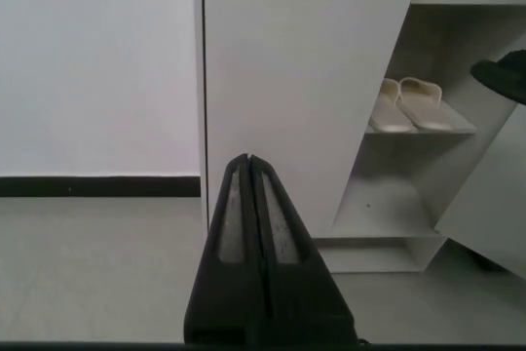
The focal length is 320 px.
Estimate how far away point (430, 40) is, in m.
0.75
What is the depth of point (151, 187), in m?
0.98
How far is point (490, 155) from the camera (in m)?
0.60
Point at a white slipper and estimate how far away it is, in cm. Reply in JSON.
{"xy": [420, 103], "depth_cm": 68.0}
